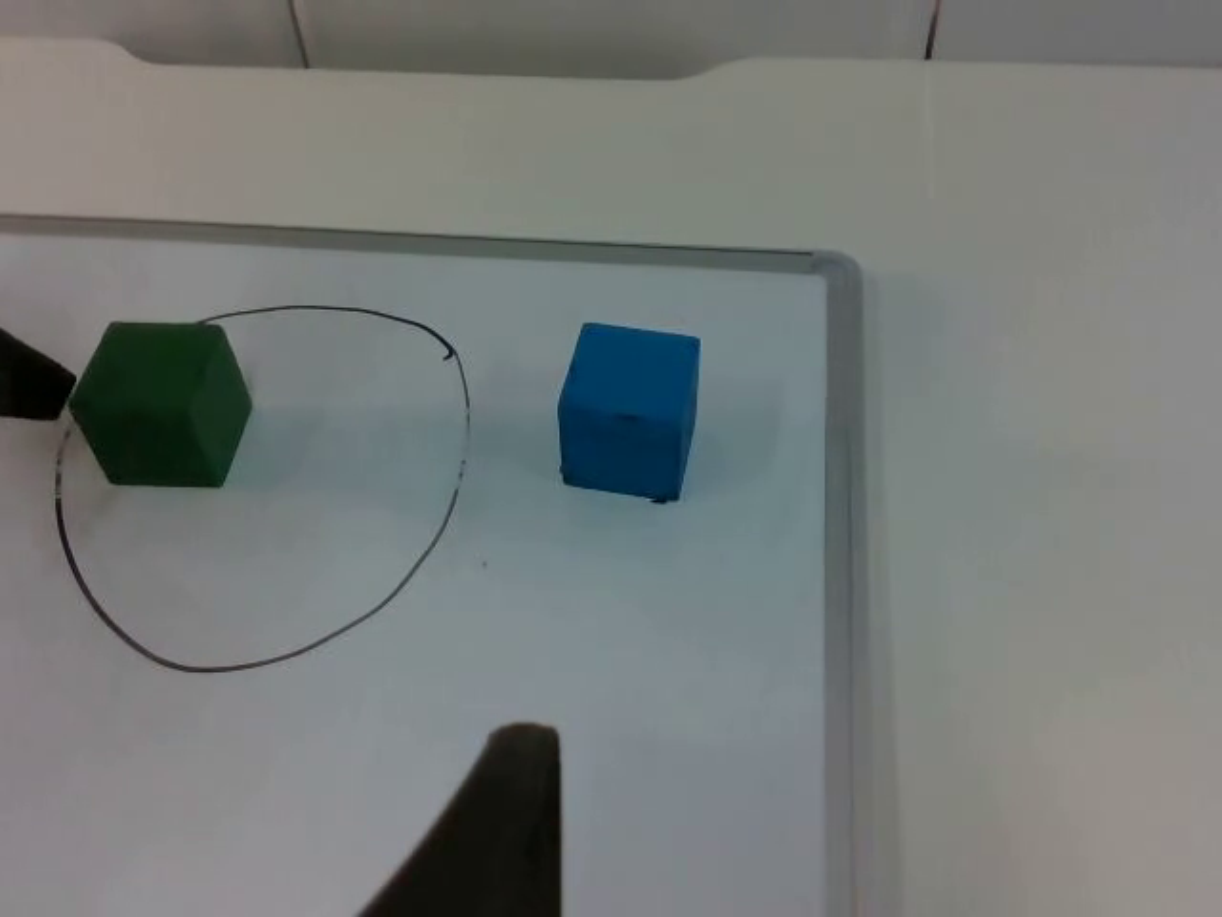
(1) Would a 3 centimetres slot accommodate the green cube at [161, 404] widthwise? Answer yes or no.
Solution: No
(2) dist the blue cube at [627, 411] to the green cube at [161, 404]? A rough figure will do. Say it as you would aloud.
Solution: Eighteen centimetres
